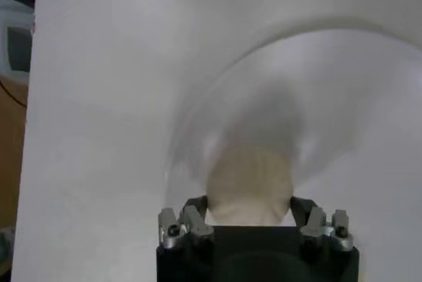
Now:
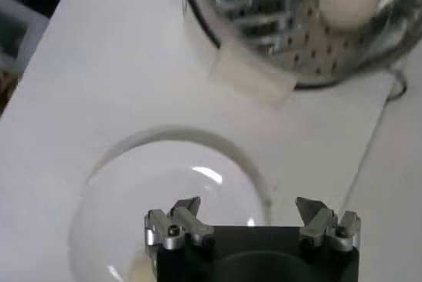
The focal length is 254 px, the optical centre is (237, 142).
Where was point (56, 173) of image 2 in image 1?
[125, 156]
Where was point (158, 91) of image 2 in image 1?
out of view
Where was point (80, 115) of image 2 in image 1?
[131, 58]
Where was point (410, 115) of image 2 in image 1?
out of view
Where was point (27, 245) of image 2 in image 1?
[121, 271]
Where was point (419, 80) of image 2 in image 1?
out of view
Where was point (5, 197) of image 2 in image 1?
[71, 208]
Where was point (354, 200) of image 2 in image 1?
out of view
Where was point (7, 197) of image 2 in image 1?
[74, 209]
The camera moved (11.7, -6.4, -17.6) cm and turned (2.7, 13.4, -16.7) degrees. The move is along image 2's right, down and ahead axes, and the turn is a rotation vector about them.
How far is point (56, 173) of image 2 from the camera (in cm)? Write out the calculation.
Match in image 1: (125, 156)
Lens distortion: small
With the camera's turn undone = (125, 156) rotated by (-2.7, -13.4, 16.7) degrees = (44, 124)
Disparity in y = 124 - 173 = -49 px
Pixels from centre = 124 - 142 = -18 px
Depth = (focal length * move down - pixels from centre * move ahead) / disparity = (254 * (-6.4) - (-18) * (-17.6)) / (-49) = (-1625.6 - 316.8) / (-49) = -1942.4 / (-49) = 39.6 cm
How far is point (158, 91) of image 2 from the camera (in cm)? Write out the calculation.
Match in image 1: out of view, so can't triangulate
Depth by eye ≈ 42.4 cm
